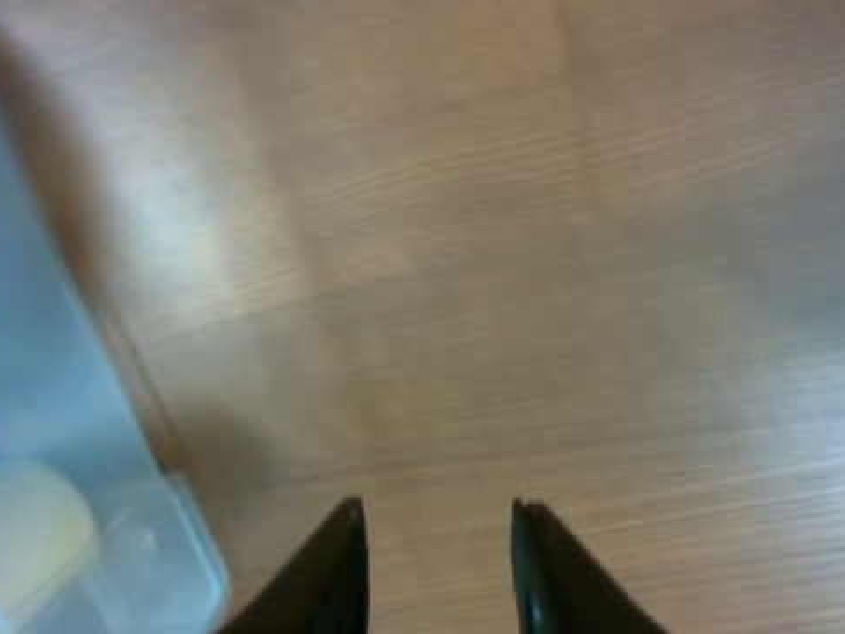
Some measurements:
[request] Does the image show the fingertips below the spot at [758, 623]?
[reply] No.
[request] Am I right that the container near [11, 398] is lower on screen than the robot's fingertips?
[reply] No.
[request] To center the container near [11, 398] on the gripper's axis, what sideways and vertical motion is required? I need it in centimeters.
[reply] Left: 20.5 centimeters and down: 7.2 centimeters.
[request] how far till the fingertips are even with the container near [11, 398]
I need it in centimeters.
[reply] 14.8 centimeters.
